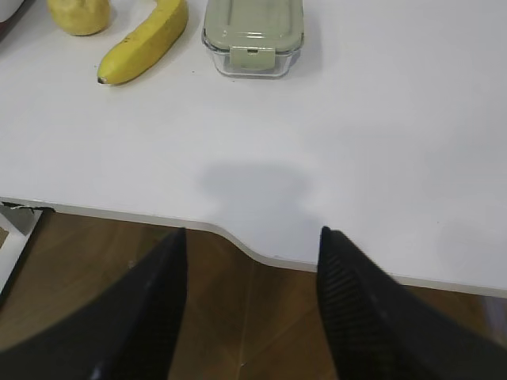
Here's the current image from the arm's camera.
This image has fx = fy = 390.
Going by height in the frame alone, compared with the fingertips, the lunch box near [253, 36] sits higher.
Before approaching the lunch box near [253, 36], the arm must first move 0.9 centimeters right and 3.9 centimeters up.
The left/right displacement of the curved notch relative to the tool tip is 0.8 centimeters left.
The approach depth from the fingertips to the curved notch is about 18.2 centimeters.
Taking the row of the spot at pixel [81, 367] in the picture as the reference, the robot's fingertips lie above it.
